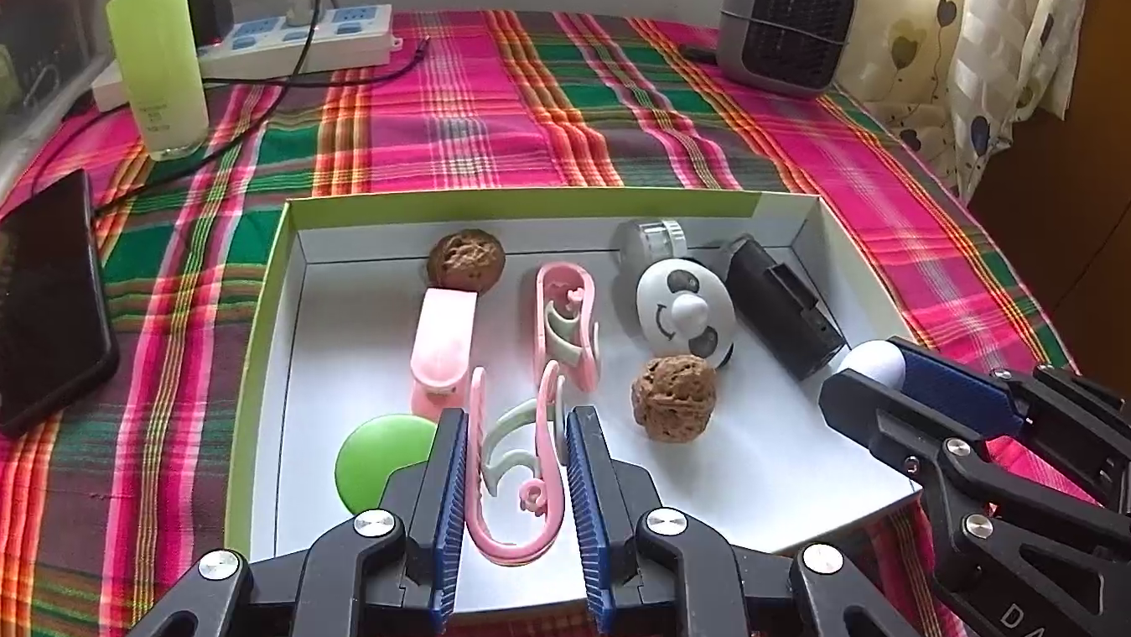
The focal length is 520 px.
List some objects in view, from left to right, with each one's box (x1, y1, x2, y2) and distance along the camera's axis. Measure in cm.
white power strip: [92, 5, 400, 111]; 32.0 cm
shallow white box: [226, 189, 917, 612]; 17.9 cm
green round lid: [335, 414, 437, 514]; 12.5 cm
white round knob: [671, 292, 709, 340]; 17.5 cm
black plastic case: [724, 236, 845, 380]; 18.6 cm
white ball: [838, 340, 905, 391]; 12.2 cm

